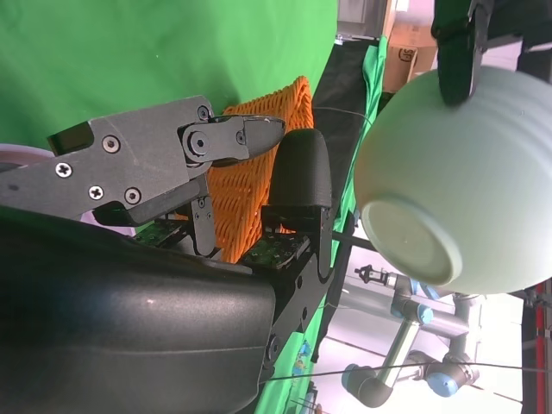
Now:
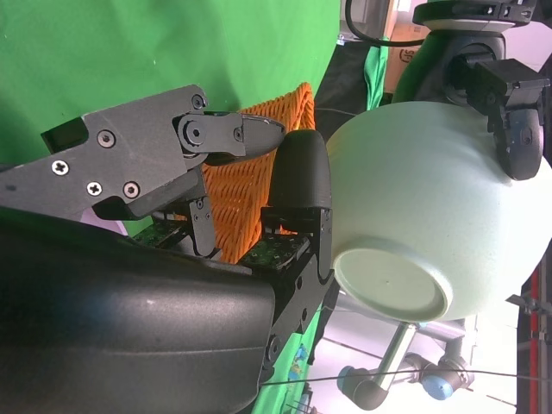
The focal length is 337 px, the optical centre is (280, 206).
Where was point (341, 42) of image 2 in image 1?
[340, 42]
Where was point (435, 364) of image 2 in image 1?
[440, 361]
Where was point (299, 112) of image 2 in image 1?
[297, 104]
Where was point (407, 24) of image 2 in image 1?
[406, 24]
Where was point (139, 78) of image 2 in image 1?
[142, 71]
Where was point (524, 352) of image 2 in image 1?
[530, 351]
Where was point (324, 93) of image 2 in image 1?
[323, 92]
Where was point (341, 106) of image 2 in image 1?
[341, 105]
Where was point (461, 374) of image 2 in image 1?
[466, 371]
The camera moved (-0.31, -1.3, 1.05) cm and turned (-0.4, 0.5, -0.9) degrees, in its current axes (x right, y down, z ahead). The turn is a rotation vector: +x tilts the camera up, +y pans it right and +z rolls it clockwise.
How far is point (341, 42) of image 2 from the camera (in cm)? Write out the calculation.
Same point in image 1: (340, 42)
Lens distortion: small
Without the rotation = (340, 42) rotated by (0.4, -0.5, 0.9) degrees = (340, 40)
Shift in y = 40 - 42 = -2 px, too small to triangulate
Depth: about 114.8 cm
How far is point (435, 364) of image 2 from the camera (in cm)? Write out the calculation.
Same point in image 1: (440, 361)
Lens distortion: small
Without the rotation = (440, 361) rotated by (0.4, -0.5, 0.9) degrees = (433, 360)
Shift in y = 360 - 364 = -4 px, too small to triangulate
Depth: about 139.2 cm
